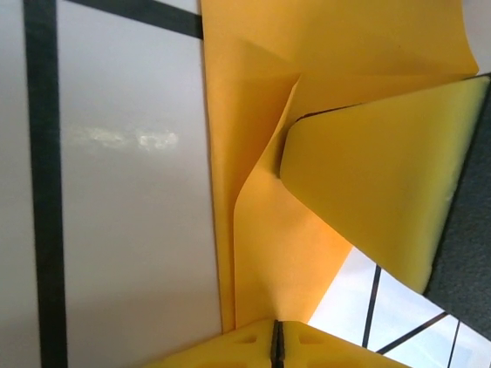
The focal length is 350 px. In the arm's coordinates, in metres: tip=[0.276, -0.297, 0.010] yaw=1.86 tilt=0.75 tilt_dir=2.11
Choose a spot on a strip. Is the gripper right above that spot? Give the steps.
Strip: at (41, 32)
Going straight down, the gripper lands at: (273, 333)
Offset right in the picture ~ -0.043 m
Offset up in the picture ~ 0.070 m
Picture right, in the arm's axes = (cos(yaw), sin(yaw)) = (cos(1.86), sin(1.86)) = (-0.285, 0.958)
Picture up, in the arm's axes = (-sin(yaw), cos(yaw)) = (-0.958, -0.285)
Move = offset right * picture right + offset up * picture up = -0.043 * (-0.285, 0.958) + 0.070 * (-0.958, -0.285) = (-0.055, -0.061) m
Goal = tip + move = (0.276, -0.297) + (-0.055, -0.061) = (0.221, -0.358) m
Distance to move = sqrt((-0.055)**2 + (-0.061)**2) = 0.082 m
Lined up (within 0.02 m)? 0.082 >= 0.02, so no
